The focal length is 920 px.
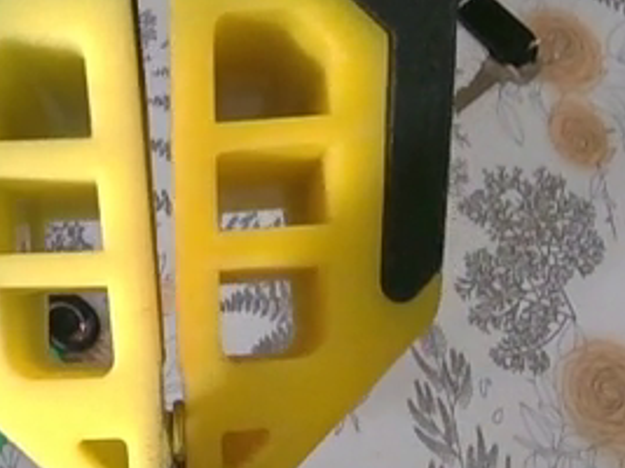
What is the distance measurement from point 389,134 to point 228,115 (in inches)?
0.63

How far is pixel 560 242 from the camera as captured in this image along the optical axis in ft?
1.21

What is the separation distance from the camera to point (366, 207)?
0.09 metres

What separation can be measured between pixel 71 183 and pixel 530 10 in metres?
0.36

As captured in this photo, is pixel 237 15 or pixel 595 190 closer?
pixel 237 15

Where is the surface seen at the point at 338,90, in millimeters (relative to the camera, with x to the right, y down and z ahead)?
(2, -13, 84)

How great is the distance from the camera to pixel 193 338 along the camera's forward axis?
3.45 inches

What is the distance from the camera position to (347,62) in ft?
0.27

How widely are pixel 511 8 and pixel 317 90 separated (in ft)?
1.11

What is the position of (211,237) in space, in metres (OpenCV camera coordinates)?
(-0.009, 0.000, 0.085)

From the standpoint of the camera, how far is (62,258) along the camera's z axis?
8.3cm

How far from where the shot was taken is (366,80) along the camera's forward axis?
84 mm

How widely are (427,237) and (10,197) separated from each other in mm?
40

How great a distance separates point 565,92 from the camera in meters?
0.40

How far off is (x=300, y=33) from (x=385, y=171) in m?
0.01

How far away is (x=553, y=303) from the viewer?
356 millimetres

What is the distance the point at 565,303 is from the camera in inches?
14.10

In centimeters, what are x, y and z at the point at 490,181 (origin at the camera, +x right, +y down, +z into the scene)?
(6.7, -2.1, 36.7)

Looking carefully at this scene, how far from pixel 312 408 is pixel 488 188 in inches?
11.16
